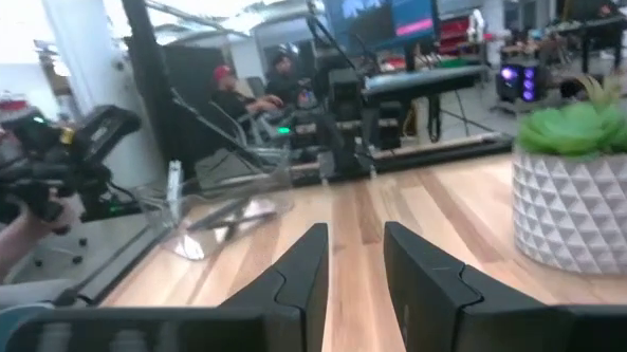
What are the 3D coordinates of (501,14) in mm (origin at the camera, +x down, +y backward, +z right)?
(-2266, -4680, 2635)

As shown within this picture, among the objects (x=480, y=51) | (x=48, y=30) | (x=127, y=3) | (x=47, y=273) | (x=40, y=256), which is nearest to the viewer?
(x=127, y=3)

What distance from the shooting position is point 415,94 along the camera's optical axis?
1.162 m

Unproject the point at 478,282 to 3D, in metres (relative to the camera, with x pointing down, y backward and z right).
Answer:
(0.021, -0.065, 0.032)

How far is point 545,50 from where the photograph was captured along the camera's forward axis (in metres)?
4.397

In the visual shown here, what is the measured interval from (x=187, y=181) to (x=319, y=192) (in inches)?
12.01

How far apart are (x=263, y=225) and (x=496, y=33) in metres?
5.390

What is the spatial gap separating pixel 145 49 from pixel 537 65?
16.143 feet

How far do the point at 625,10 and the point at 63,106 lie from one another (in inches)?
252.69

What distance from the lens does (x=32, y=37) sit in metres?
3.696

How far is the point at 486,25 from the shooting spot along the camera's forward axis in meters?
4.807

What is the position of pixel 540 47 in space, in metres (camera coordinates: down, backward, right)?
(-1.708, -4.409, 3.010)

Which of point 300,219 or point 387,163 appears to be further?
point 387,163

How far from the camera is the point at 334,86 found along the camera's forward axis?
56.0 cm

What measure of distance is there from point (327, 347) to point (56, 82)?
470.8 cm

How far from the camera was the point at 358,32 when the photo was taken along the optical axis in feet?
4.359

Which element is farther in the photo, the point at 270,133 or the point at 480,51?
the point at 480,51

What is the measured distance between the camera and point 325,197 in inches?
27.57

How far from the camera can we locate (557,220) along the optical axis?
0.340 metres

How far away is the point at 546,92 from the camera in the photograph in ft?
14.070

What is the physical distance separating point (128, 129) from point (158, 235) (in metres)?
0.390

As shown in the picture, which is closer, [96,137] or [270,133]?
[96,137]

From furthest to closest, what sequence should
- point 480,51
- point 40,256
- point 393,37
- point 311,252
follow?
point 480,51 > point 40,256 > point 393,37 > point 311,252
